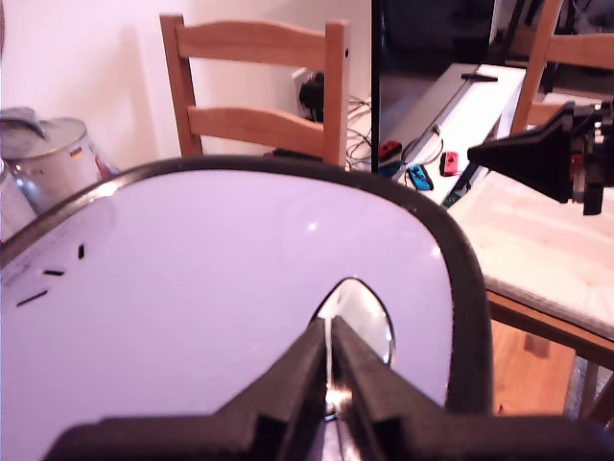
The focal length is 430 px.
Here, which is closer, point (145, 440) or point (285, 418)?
point (145, 440)

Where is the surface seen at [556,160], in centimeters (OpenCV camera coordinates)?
(17.3, -4.8, 30.6)

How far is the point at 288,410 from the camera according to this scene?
80 millimetres

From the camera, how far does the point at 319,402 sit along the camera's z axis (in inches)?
4.23

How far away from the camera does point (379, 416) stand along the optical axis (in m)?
0.08

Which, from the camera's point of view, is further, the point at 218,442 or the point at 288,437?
the point at 288,437

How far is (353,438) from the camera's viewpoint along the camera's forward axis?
94 mm

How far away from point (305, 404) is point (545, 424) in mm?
47

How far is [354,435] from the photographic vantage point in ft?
0.30

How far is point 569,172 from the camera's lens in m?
0.30

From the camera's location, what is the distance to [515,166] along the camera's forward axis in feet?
1.07

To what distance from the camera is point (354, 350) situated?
0.348 ft

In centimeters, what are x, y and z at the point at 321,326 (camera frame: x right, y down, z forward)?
(0.3, 2.7, 12.3)

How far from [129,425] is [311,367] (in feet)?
0.16

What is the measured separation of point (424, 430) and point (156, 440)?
33mm
